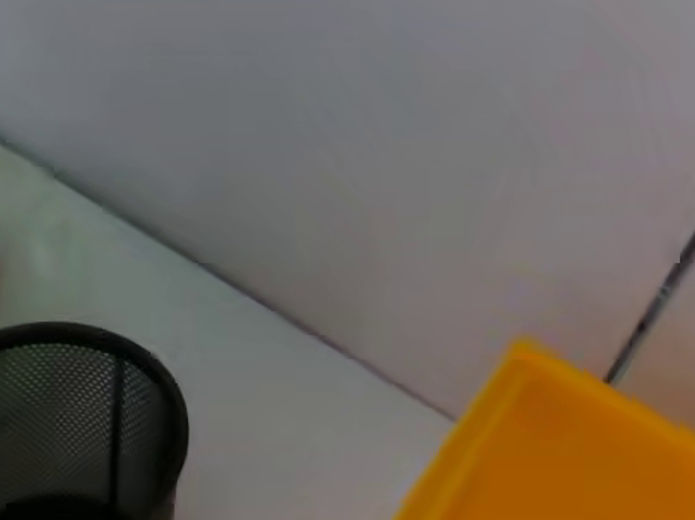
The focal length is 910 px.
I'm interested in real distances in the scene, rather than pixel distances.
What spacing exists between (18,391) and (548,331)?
0.20 m

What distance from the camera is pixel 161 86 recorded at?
0.41m

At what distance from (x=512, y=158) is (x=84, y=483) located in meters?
0.20

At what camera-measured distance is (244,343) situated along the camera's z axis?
1.412 feet

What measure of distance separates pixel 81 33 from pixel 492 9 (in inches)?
8.42

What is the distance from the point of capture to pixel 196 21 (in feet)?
1.25

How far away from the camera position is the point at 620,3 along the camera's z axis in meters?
0.29

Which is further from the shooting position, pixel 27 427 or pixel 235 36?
pixel 235 36

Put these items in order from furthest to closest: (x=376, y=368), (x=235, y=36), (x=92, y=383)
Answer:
(x=376, y=368)
(x=235, y=36)
(x=92, y=383)

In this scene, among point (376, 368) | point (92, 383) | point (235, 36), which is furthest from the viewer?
point (376, 368)

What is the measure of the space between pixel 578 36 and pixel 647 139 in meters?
0.04

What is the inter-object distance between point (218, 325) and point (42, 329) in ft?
0.49

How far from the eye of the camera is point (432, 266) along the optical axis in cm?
37.9

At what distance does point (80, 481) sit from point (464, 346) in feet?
0.54

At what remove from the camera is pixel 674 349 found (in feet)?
1.11

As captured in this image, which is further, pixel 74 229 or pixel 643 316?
pixel 74 229

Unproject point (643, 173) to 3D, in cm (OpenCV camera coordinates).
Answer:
(9.8, -2.9, 31.0)

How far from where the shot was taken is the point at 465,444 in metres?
0.27

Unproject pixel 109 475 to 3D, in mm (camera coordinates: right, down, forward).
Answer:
(-87, 79, 331)

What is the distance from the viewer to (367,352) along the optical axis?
428 mm

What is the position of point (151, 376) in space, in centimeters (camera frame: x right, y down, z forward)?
(-6.3, 3.7, 28.9)

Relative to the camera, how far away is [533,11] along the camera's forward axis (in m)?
0.30

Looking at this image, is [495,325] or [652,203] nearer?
[652,203]
